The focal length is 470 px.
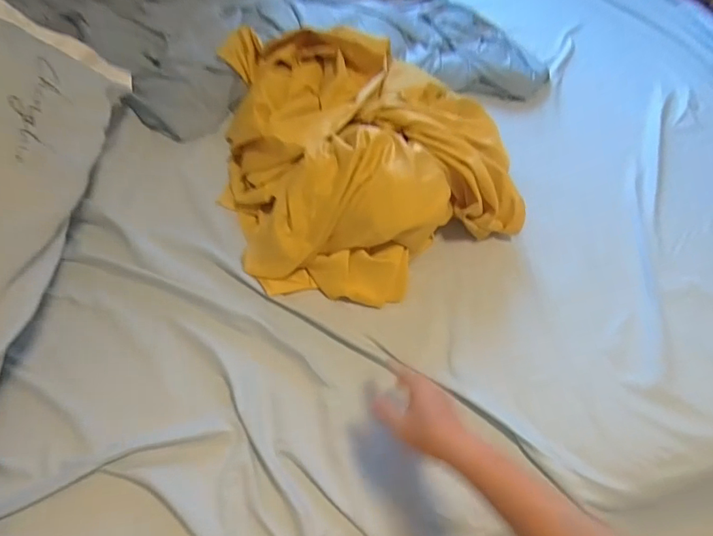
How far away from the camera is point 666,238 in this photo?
811mm

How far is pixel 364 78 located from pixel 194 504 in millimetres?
701

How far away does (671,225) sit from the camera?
82.8cm

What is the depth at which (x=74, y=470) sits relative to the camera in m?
0.521

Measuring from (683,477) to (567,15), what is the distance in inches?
43.95

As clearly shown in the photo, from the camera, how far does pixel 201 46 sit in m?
0.898

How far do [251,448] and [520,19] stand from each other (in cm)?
122.8

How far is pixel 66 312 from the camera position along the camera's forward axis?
63.1 cm

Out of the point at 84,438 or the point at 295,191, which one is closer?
the point at 84,438

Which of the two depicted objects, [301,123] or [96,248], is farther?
[301,123]

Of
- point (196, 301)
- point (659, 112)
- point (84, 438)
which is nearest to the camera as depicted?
point (84, 438)

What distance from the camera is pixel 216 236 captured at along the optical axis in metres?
0.734

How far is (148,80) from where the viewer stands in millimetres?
867

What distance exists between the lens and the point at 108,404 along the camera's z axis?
0.563 m

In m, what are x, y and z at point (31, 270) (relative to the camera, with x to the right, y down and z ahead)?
(-0.394, 0.004, 0.567)

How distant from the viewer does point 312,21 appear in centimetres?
94.7

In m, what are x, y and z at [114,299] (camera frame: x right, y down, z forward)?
(-0.337, 0.043, 0.651)

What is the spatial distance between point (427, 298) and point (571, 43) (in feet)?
2.763

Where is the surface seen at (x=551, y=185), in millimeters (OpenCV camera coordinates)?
(377, -160, 905)

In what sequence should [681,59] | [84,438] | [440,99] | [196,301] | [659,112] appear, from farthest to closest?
[681,59] → [659,112] → [440,99] → [196,301] → [84,438]

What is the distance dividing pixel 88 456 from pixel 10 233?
27.8 centimetres

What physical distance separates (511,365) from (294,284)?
327 mm

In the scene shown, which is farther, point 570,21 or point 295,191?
point 570,21
